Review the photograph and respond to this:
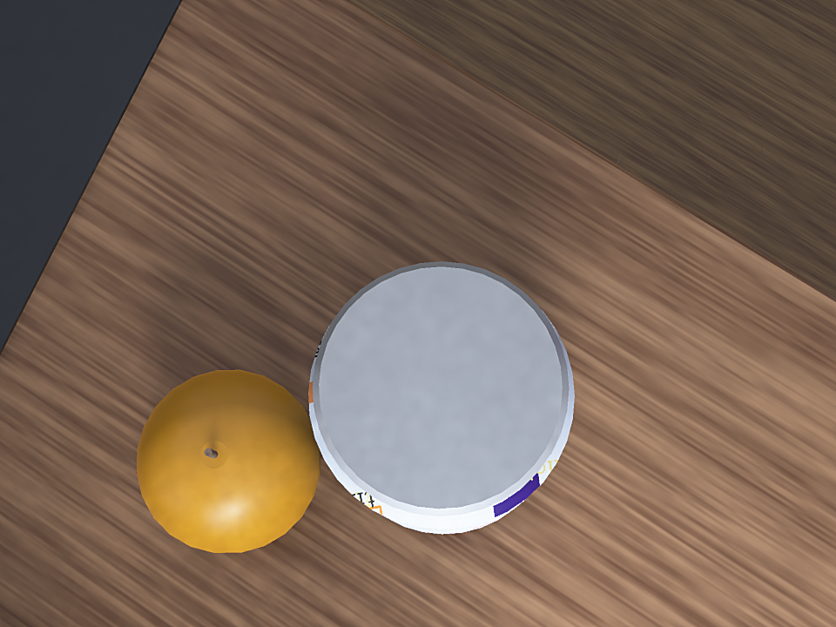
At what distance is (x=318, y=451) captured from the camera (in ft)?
1.47

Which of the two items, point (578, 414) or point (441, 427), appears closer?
point (441, 427)

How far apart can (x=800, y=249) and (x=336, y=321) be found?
92.9 centimetres

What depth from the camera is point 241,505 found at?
0.42 metres

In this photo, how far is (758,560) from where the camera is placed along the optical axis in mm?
468

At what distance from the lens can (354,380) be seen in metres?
0.37

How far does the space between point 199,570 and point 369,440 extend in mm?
134

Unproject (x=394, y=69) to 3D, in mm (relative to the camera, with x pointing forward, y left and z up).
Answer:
(505, 9, 93)

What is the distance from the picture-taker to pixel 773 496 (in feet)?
1.55

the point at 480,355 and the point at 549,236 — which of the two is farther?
the point at 549,236

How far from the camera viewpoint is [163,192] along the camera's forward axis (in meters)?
0.50

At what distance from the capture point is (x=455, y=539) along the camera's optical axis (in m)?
0.47

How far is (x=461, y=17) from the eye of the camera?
50.16 inches

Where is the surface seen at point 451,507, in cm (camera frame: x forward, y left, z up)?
(36.6, -0.9, -5.3)

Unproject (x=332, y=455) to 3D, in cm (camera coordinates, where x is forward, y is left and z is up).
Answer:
(37.1, 2.4, -4.0)

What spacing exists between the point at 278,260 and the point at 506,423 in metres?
0.15

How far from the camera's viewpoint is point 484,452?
0.37 m

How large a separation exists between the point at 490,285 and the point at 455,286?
10 mm

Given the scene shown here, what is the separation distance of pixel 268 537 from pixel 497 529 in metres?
0.09

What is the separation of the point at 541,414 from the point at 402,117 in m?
0.17
